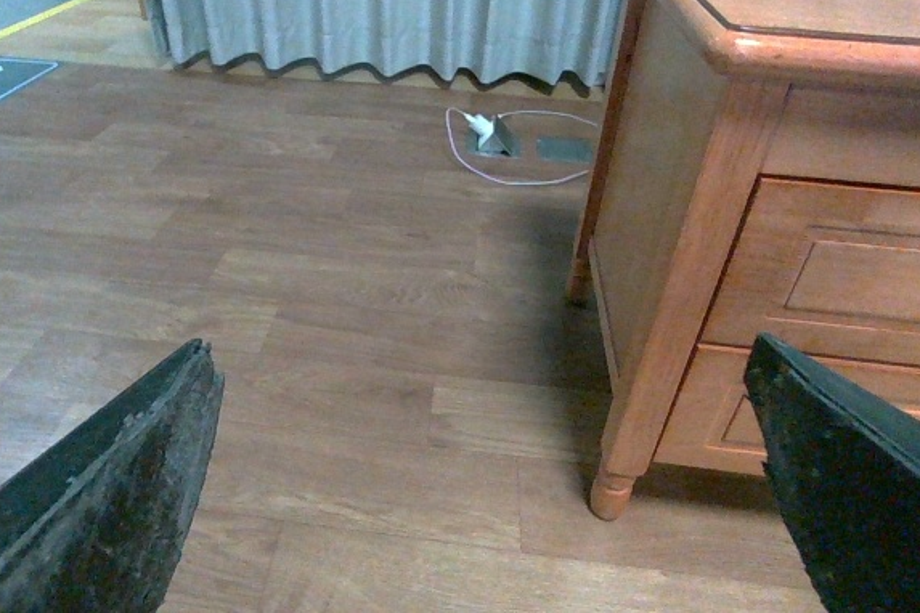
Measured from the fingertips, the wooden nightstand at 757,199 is 0.404 metres away.
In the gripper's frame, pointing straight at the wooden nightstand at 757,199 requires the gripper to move down.
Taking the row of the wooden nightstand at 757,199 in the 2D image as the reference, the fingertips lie below it.
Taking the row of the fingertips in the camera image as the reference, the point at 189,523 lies below it.
